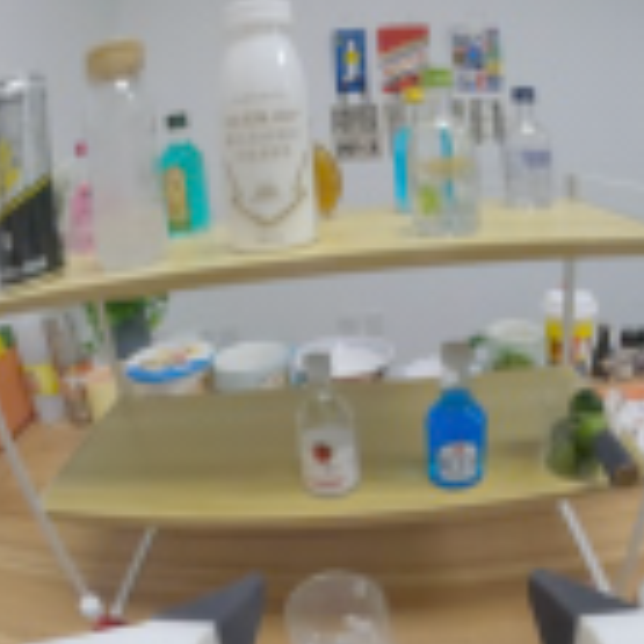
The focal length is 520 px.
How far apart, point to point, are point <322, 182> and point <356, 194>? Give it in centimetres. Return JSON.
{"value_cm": 171.6}

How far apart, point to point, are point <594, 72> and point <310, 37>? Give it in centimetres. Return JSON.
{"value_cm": 122.0}

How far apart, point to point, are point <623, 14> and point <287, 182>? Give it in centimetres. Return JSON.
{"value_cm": 233.0}

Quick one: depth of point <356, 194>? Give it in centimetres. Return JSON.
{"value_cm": 203.5}

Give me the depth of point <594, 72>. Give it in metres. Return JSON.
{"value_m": 1.767}

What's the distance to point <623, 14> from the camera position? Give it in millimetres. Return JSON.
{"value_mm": 1651}

